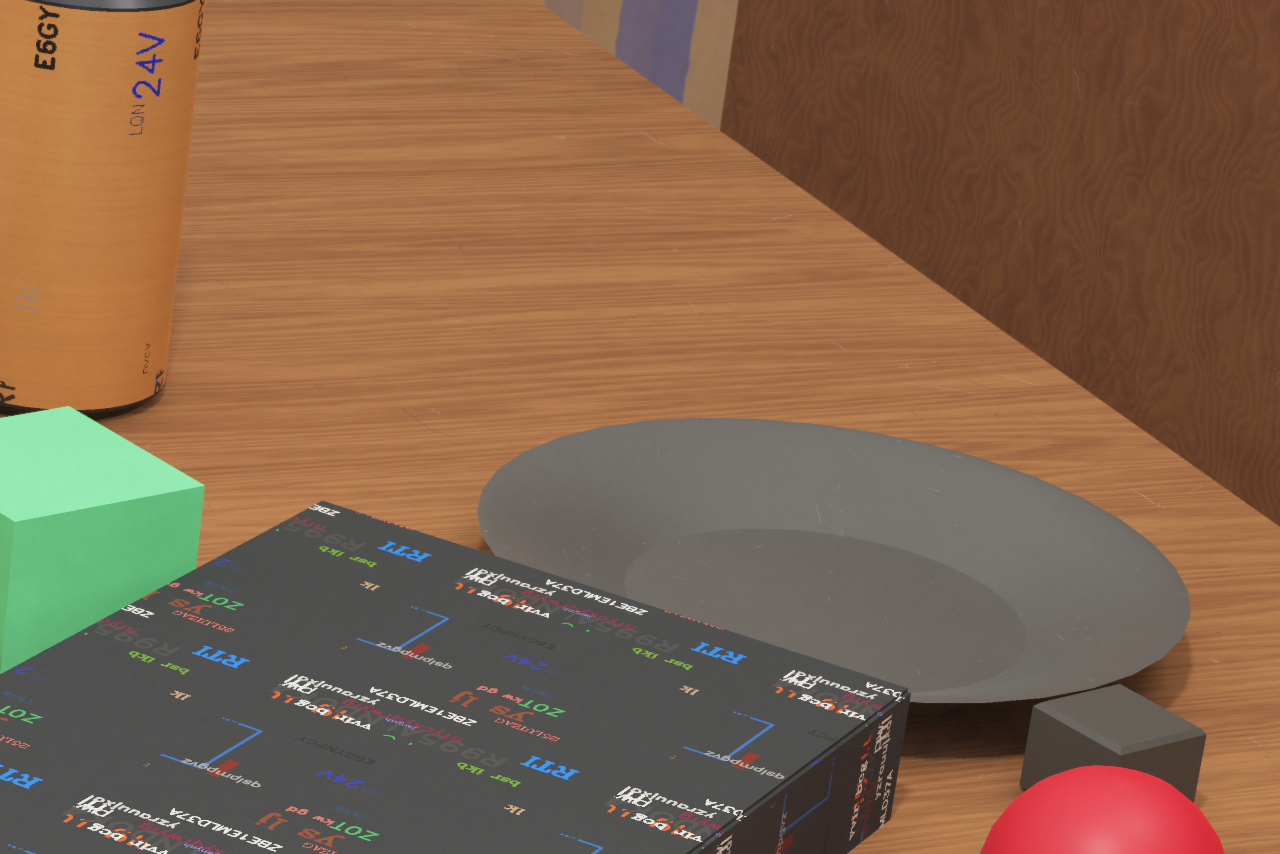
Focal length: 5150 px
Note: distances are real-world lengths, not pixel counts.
Operator: Judging from the image, how far is the spot at x=19, y=489 from the spot at x=1110, y=790? Round it. Tell me briefly.
Robot: Approximately 0.3 meters.
Operator: What's the z-distance of the plate at pixel x=848, y=552 from the camera? Round it. Tell me briefly.
Robot: 1.4 meters or so.
Operator: Quick one: depth of the spot at x=58, y=691? Round it. Tell me briefly.
Robot: 1.1 meters.
Operator: If I'm looking through this camera, how far away is the spot at x=1110, y=790? Round it. Tell me briefly.
Robot: 1.1 meters from the camera.
Operator: Which one is deeper in the image, the spot at x=1112, y=579 or the spot at x=720, y=749? Tell me briefly.
Robot: The spot at x=1112, y=579, by depth.
Operator: ok so the spot at x=750, y=326 and the spot at x=219, y=581, which one is further away from the camera in this shot
Tell me briefly.
Robot: The spot at x=750, y=326, I'd say.
Operator: Estimate how far from the lens the spot at x=19, y=489 is. Round it. Answer in a sentence.
Robot: The spot at x=19, y=489 sits about 1.2 meters away.
Operator: What is the direct line distance between the spot at x=58, y=691 and the plate at pixel x=848, y=552? Round it. Tell me briefly.
Robot: Around 0.3 meters.
